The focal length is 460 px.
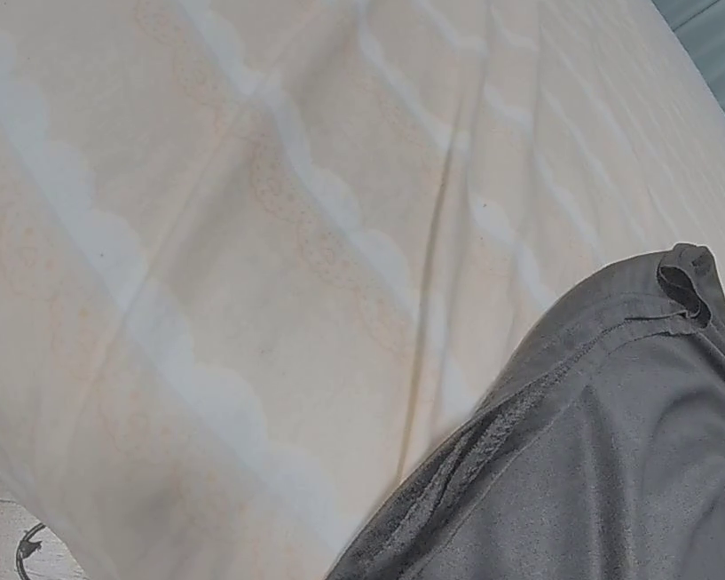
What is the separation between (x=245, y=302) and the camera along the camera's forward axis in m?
0.135

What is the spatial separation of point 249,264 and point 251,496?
0.065 meters

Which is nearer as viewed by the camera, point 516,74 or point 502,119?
point 502,119

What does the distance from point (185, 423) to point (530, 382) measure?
0.116 metres

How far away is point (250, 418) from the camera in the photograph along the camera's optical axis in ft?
0.403

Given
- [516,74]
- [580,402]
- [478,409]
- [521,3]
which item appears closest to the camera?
[478,409]

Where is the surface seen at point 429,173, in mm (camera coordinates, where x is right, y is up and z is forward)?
(26, 49, 192)

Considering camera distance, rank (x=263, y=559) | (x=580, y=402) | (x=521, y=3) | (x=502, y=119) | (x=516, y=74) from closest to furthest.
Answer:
(x=263, y=559) → (x=580, y=402) → (x=502, y=119) → (x=516, y=74) → (x=521, y=3)

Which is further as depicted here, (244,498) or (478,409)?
(478,409)

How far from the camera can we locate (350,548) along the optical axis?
0.115 meters

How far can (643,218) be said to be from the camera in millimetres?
303

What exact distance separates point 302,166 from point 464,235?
0.069m

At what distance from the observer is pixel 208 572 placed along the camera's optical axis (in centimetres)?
11.0

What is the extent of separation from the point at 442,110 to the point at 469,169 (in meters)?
0.034

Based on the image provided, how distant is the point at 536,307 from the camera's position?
191mm

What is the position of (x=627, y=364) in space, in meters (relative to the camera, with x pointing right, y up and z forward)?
(0.136, -0.035, 0.209)

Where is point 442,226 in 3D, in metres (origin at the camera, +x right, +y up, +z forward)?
(0.031, 0.025, 0.182)

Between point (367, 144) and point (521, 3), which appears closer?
point (367, 144)

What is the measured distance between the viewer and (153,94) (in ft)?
0.480

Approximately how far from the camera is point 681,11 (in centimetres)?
115.1

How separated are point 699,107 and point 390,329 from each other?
0.876 metres

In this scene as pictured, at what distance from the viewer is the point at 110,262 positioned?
12.3cm

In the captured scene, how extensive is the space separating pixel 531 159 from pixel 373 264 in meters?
0.131
